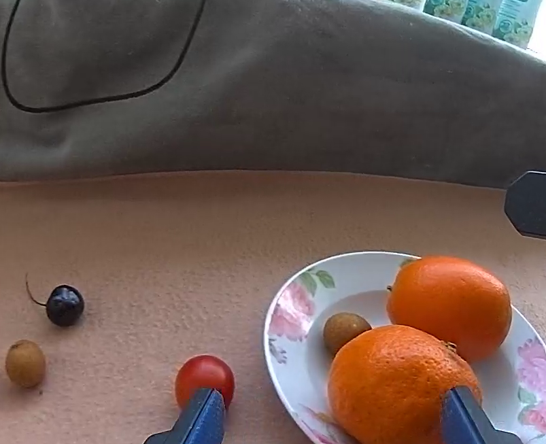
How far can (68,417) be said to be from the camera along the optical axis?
0.182m

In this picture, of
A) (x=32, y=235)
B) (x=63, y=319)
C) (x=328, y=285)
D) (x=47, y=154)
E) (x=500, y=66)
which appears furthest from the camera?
(x=500, y=66)

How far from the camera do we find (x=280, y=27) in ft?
1.035

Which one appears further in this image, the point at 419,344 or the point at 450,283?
the point at 450,283

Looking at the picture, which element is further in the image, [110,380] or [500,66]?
[500,66]

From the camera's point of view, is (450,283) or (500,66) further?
(500,66)

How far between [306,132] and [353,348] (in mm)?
237

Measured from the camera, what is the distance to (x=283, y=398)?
17.5 cm

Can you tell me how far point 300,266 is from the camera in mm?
308

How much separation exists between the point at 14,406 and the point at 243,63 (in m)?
0.287

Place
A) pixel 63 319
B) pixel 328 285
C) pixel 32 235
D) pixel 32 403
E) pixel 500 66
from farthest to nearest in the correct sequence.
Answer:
pixel 500 66, pixel 32 235, pixel 328 285, pixel 63 319, pixel 32 403

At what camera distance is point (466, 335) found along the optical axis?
0.206 meters

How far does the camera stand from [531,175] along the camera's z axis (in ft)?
0.338

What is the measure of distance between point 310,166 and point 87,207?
207 mm

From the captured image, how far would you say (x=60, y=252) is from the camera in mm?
285

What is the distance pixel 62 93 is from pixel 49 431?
257 mm

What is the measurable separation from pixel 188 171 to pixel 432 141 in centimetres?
24.6

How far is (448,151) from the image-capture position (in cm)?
42.3

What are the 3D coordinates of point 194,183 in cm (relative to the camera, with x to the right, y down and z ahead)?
(-7.1, -3.5, 37.0)

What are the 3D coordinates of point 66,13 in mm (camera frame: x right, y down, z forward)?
(-165, -168, 272)

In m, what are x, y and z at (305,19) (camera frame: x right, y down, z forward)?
(0.021, -0.168, 0.316)

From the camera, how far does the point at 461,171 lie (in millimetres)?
441

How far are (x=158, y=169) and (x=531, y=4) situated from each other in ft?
1.897
